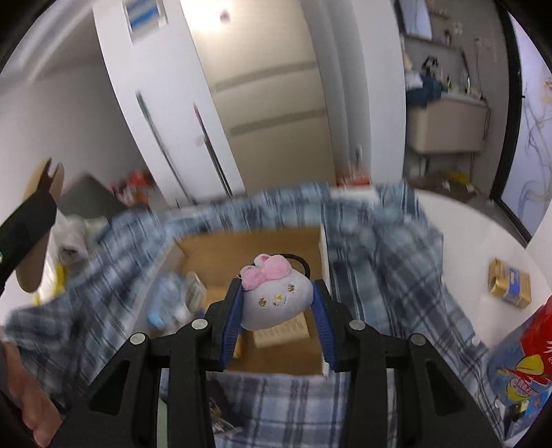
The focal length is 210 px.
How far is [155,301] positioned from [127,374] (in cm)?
23.6

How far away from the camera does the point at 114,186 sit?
235.1 cm

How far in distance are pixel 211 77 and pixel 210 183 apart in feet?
3.451

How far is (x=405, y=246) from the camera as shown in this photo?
21.1cm

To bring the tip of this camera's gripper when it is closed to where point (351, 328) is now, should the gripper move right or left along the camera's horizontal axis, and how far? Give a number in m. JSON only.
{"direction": "right", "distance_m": 0.028}

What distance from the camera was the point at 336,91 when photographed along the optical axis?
1.221 metres

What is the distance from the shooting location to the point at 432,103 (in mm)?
792

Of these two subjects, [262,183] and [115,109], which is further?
[115,109]

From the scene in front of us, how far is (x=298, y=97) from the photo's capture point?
0.840m

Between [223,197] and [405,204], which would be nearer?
[405,204]

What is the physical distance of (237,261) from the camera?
309 millimetres

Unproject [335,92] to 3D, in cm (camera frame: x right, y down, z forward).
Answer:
(42.5, -97.2, 122.9)

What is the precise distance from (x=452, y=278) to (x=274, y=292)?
0.258 meters

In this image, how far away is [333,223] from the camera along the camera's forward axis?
0.304 m

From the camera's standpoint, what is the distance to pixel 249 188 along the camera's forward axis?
119.6 centimetres

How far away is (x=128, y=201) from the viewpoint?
6.998 ft

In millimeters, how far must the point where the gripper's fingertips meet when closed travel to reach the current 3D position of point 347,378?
136

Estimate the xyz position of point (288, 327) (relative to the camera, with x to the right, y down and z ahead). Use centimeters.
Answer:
(1.4, 9.9, 19.8)

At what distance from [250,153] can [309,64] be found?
0.549m

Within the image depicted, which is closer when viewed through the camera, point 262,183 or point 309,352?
point 309,352

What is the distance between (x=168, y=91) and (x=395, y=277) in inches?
66.90

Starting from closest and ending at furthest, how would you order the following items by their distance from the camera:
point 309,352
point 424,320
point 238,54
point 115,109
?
point 424,320, point 309,352, point 238,54, point 115,109

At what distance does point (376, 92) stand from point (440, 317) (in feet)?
3.722

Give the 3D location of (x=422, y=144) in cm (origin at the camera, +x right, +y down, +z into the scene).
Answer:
(92.2, -53.9, 101.4)

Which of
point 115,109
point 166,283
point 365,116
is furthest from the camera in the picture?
point 115,109

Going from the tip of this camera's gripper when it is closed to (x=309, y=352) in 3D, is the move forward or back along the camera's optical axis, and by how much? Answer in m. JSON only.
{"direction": "forward", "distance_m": 0.063}

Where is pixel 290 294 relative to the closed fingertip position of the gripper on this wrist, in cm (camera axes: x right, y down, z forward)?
(0.6, -0.4, -2.8)
